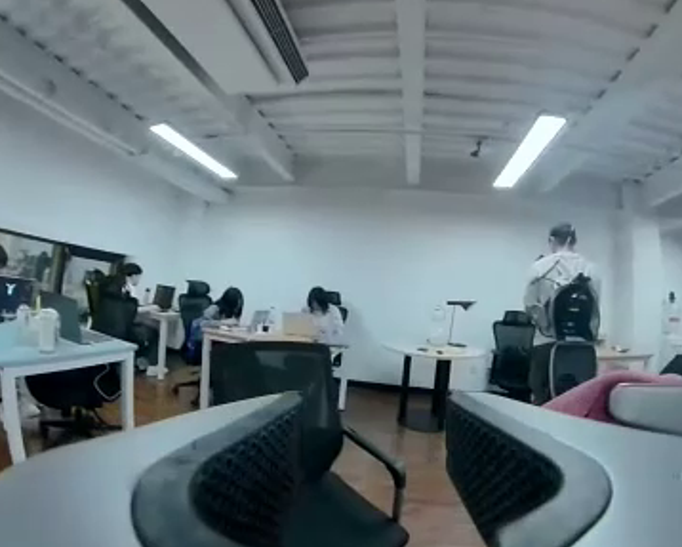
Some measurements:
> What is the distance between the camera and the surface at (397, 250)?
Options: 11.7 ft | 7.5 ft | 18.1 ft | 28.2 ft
11.7 ft
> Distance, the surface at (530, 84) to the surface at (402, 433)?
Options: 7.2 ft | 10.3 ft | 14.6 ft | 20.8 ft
10.3 ft
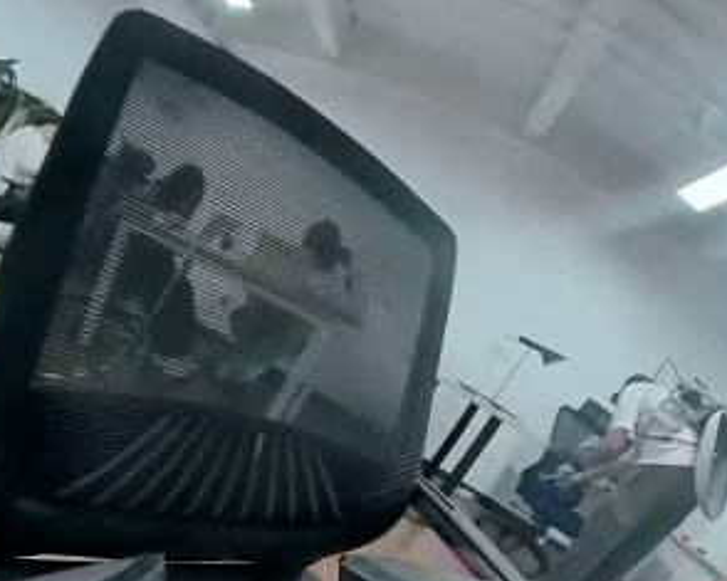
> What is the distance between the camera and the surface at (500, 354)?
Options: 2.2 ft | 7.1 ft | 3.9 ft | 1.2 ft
7.1 ft
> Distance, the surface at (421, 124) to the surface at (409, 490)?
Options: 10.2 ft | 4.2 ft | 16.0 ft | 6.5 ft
10.2 ft
